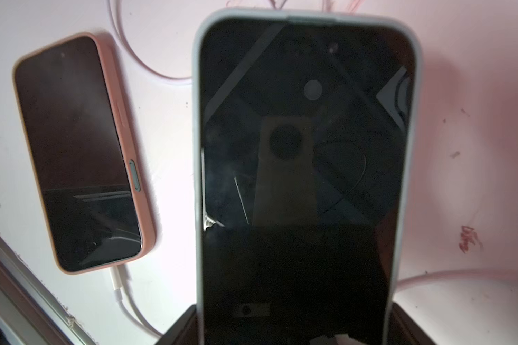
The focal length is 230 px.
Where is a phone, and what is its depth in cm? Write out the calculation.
Location: (85, 165)
Edge pixels: (57, 43), (109, 265)
Size in pixels = √((109 - 57)² + (265 - 43)²) = 228 px
Real size ≈ 14.6 cm
Depth = focal length × real size / size in pixels = 230 × 14.6 / 228 = 14.7 cm
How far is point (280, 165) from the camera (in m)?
0.081
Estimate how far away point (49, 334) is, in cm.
18.0
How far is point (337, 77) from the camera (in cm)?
7.7
